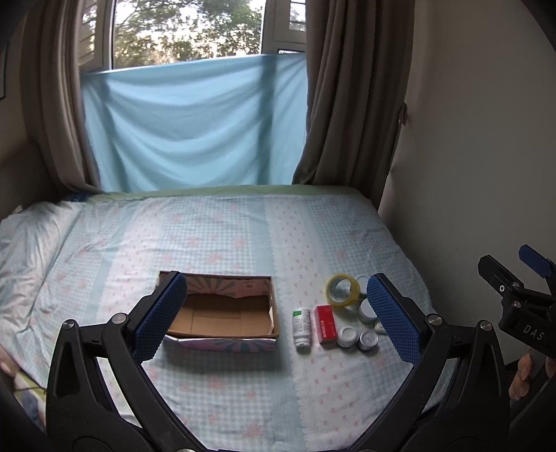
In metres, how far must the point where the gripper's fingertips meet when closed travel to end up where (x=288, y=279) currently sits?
0.55

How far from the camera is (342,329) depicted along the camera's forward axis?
1.596 ft

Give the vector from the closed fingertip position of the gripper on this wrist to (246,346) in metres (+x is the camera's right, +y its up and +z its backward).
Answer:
(-0.075, -0.285, -0.306)

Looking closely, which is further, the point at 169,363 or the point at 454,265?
the point at 454,265

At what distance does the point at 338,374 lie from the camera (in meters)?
0.41

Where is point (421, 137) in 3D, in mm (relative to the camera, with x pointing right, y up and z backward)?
(645, 339, -763)

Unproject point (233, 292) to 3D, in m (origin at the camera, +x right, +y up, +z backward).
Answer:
(-0.125, -0.223, -0.562)

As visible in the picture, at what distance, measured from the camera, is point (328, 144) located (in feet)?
3.01

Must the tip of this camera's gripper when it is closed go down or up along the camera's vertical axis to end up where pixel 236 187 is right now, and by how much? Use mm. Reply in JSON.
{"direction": "up", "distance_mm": 156}

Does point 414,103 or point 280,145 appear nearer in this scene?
point 414,103

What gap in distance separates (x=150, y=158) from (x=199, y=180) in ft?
1.09

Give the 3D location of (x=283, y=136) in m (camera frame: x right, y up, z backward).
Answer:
(0.029, 0.413, -1.108)

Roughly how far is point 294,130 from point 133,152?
94.0 centimetres

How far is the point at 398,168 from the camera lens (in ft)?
3.12

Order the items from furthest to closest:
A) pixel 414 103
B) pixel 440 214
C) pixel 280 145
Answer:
pixel 280 145 > pixel 414 103 > pixel 440 214

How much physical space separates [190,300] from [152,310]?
1.822ft

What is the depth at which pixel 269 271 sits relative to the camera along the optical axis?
26.19 inches

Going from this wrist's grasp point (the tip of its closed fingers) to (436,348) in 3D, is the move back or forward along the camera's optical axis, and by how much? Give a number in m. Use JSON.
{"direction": "back", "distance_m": 0.081}

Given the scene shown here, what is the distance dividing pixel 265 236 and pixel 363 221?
42.8 centimetres

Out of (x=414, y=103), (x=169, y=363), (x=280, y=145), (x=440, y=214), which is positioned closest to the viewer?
(x=169, y=363)

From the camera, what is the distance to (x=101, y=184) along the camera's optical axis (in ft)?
3.53

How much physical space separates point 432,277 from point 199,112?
1.35 metres

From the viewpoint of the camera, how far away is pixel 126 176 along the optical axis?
1088mm

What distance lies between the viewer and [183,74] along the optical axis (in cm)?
81.5

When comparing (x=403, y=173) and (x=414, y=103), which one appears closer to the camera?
(x=414, y=103)

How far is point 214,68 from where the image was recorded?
0.83 meters

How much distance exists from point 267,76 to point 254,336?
1054 millimetres
